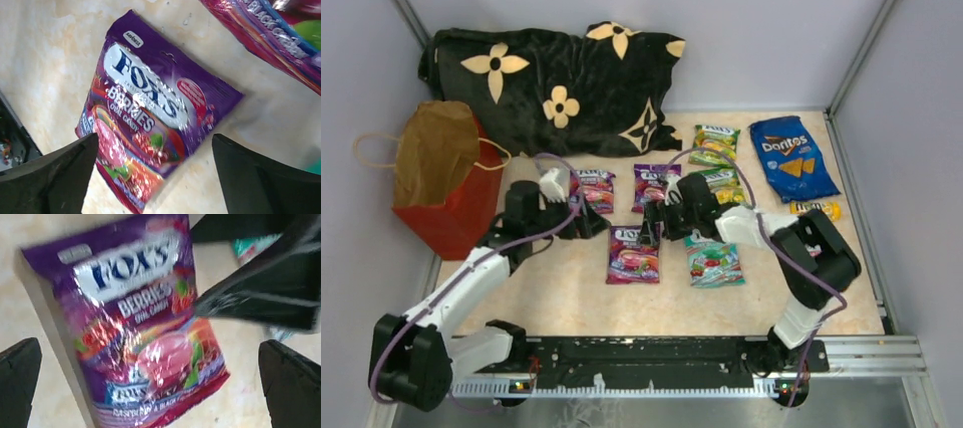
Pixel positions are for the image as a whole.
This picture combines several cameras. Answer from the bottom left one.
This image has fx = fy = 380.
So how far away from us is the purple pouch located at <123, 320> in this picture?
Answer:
27.0 centimeters
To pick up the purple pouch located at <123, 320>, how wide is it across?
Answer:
12.1 centimeters
